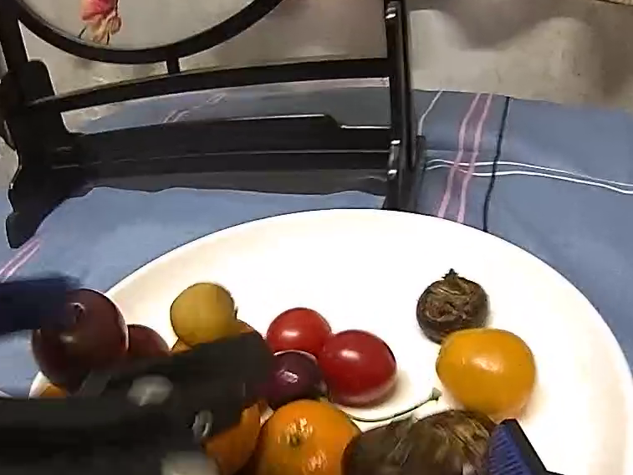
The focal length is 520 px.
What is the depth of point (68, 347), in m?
0.155
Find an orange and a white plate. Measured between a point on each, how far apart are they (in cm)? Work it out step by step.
Orange: at (483, 367), depth ≈ 19.1 cm
White plate: at (363, 268), depth ≈ 28.2 cm
Gap across the image ≈ 6.1 cm
Depth gap = 28.2 - 19.1 = 9.1 cm
Straight-line distance = sqrt(gap across the image^2 + depth gap^2) = sqrt(6.1^2 + 9.1^2) = 11.0 cm
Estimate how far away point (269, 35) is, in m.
0.993
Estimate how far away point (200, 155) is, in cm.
38.5
